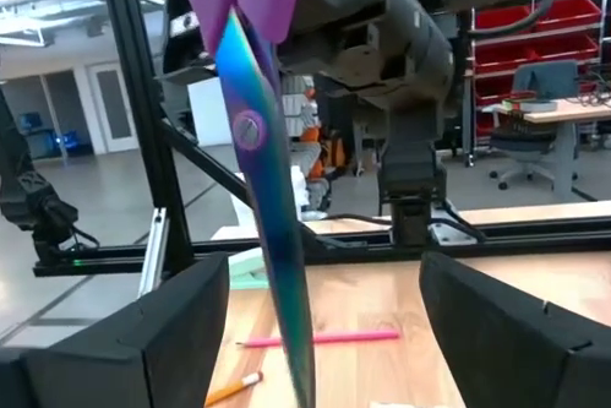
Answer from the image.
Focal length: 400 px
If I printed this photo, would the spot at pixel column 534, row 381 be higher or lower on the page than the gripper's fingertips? The spot at pixel column 534, row 381 is lower in the photo.
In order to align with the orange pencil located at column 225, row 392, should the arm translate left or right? Left.
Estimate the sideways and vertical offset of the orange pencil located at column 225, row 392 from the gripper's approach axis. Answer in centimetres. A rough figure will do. It's 7 centimetres to the left and 23 centimetres down in the gripper's frame.
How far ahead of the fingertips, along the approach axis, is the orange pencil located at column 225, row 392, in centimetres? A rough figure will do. 18 centimetres along the approach axis.
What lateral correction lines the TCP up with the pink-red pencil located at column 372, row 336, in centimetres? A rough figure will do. Estimate: 8 centimetres to the right.
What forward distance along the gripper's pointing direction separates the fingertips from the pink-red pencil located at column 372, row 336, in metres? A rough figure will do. Looks like 0.24 metres.
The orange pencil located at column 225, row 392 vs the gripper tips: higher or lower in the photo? The orange pencil located at column 225, row 392 is lower in the photo.
